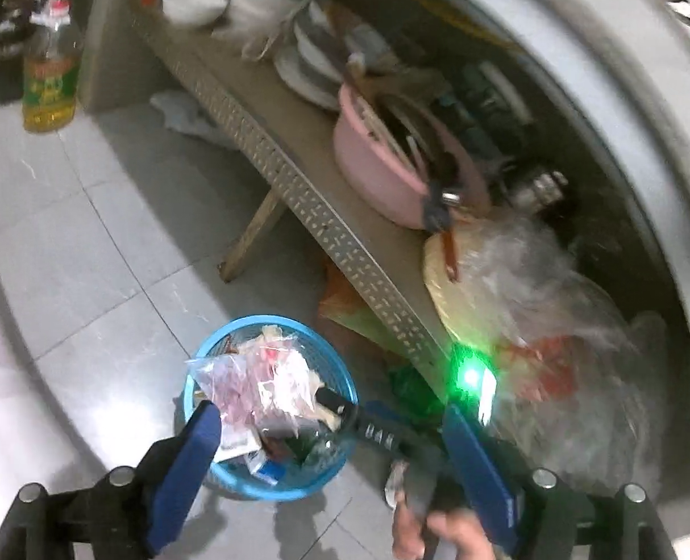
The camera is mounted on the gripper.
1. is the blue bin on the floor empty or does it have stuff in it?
it has stuff in it, mostly wrappers and other rubbish.
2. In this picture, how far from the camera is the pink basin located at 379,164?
15.6 inches
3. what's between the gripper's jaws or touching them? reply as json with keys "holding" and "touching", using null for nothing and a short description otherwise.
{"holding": null, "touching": null}
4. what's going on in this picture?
a gripper and a hand with a dark tool are over a blue bin of rubbish on a tiled floor, beside a low shelf with a pink tub, dishes and plastic bags.
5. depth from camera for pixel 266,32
18.9 inches
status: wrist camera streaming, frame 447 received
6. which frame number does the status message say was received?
frame 447
